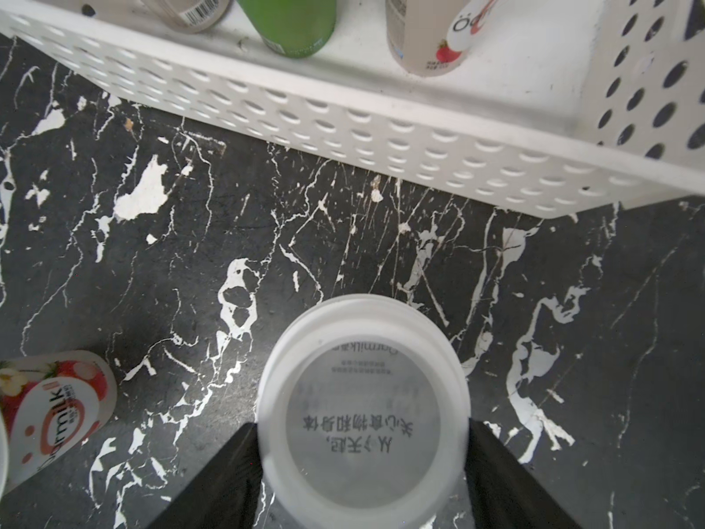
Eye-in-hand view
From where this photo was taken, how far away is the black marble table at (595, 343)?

It's about 155 mm away.

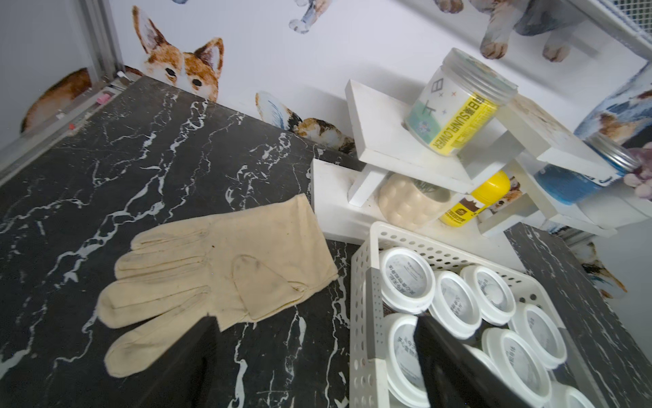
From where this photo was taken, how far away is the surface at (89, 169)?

It's about 273 mm away.

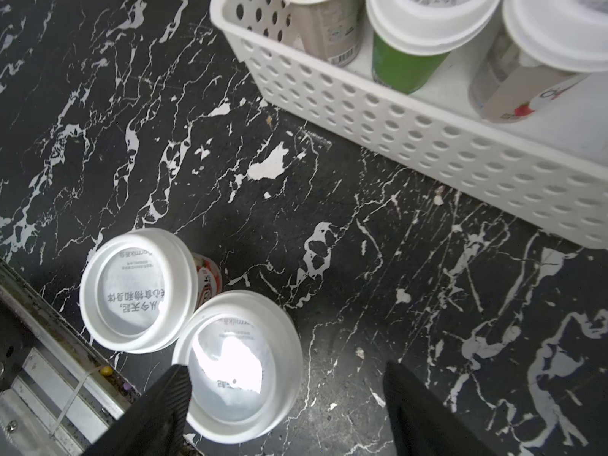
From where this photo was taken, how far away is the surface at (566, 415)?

It's about 173 mm away.

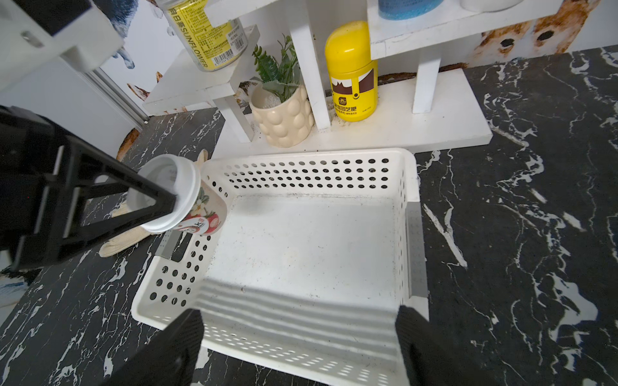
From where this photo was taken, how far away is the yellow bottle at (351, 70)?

It's about 302 mm away.

